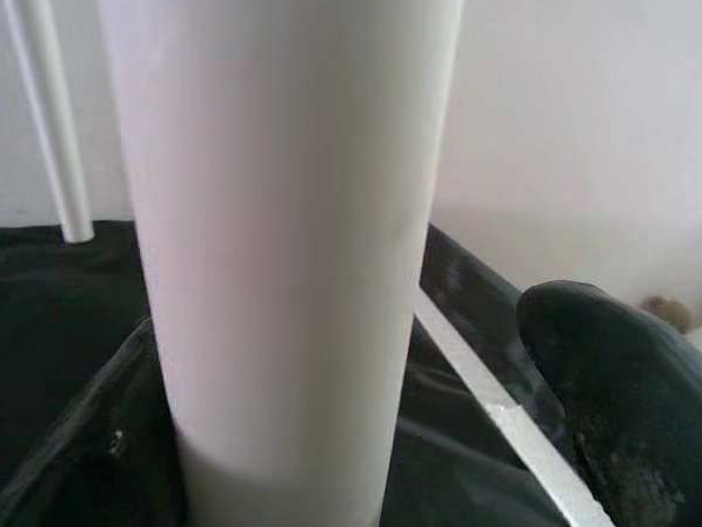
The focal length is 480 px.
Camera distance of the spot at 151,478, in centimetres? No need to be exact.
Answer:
6 cm from the camera.
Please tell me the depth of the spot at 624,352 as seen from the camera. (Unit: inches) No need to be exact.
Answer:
Around 3 in.
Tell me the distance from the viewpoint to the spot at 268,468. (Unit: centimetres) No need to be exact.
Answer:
The depth is 6 cm.
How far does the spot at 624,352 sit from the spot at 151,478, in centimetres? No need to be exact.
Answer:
My estimate is 7 cm.
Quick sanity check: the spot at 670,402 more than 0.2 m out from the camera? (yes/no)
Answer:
no
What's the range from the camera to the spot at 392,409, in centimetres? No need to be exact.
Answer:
Its depth is about 7 cm.
